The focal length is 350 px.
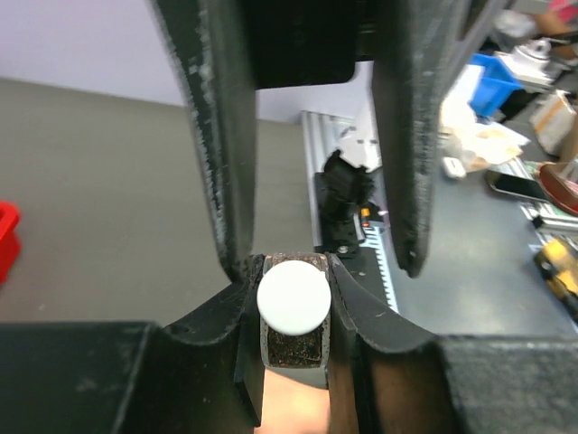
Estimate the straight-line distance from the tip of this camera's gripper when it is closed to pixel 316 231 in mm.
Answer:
482

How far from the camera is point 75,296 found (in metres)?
0.466

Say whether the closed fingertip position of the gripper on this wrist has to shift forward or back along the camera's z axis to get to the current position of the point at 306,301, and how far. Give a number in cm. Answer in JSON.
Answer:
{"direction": "back", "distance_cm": 5.3}

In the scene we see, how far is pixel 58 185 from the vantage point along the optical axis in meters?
0.568

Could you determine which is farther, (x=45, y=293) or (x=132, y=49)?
(x=132, y=49)

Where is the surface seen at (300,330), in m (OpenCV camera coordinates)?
(0.002, 0.030, 0.093)

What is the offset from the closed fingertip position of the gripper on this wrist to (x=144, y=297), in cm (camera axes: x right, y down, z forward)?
(-20.6, 9.2, 33.6)

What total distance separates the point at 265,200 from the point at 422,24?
0.582m

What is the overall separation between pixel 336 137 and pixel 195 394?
79.9 cm

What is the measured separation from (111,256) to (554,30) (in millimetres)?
1487

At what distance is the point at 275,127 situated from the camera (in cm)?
79.1

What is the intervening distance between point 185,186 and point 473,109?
2.771 feet

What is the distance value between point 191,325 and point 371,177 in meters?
0.490

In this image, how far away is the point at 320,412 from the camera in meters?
0.397

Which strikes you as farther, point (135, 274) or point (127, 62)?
point (127, 62)

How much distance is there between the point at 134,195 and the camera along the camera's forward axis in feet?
1.930

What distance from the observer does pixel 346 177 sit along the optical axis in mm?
546

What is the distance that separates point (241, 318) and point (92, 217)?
21.66 inches

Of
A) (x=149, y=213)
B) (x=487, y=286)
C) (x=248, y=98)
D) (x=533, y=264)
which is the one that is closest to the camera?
(x=248, y=98)

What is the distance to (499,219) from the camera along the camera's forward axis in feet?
2.488

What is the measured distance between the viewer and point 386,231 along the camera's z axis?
663mm

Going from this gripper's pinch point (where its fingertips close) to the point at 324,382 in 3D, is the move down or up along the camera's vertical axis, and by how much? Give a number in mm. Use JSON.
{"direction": "down", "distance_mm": 200}

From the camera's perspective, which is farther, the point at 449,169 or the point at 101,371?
the point at 449,169

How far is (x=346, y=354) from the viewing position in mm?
82

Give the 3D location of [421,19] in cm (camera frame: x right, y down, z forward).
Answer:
(2.6, -4.1, 7.2)

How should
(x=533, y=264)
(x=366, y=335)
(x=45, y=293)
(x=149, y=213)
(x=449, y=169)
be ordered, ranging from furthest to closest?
1. (x=449, y=169)
2. (x=533, y=264)
3. (x=149, y=213)
4. (x=45, y=293)
5. (x=366, y=335)

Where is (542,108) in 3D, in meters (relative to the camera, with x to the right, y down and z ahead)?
(1.970, -0.859, 2.762)
